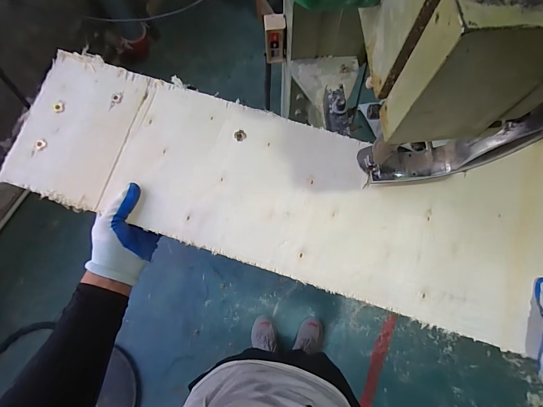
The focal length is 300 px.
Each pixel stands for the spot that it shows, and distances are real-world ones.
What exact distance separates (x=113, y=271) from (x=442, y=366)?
1402 millimetres

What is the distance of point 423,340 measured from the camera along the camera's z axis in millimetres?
1299

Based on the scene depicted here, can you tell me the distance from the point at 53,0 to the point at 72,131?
133.8 centimetres

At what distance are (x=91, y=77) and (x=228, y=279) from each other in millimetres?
1067

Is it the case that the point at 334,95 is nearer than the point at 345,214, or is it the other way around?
the point at 345,214

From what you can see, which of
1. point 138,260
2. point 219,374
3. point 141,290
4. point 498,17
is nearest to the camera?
point 498,17

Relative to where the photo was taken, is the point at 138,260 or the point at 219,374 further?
the point at 219,374

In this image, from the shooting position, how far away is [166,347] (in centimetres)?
131.8

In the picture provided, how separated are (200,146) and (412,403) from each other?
1.374m

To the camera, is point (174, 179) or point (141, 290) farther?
point (141, 290)

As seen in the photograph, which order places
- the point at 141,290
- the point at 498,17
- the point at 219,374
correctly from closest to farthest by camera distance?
the point at 498,17, the point at 219,374, the point at 141,290

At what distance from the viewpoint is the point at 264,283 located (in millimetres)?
1374

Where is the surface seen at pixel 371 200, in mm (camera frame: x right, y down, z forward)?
(145, -4, 434)

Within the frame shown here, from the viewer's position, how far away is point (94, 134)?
1.498 feet

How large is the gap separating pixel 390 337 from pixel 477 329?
1031 mm

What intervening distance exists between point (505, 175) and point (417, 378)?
3.822 ft

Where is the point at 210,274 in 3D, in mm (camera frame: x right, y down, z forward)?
(-281, 328, 1406)

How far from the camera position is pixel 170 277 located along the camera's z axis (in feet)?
4.641

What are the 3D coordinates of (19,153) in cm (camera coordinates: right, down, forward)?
(-36.9, -7.4, 45.2)

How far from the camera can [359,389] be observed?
124.6 centimetres

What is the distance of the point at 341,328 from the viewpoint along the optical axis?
1316mm

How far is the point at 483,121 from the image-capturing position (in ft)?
0.793

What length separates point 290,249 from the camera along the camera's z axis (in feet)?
1.380
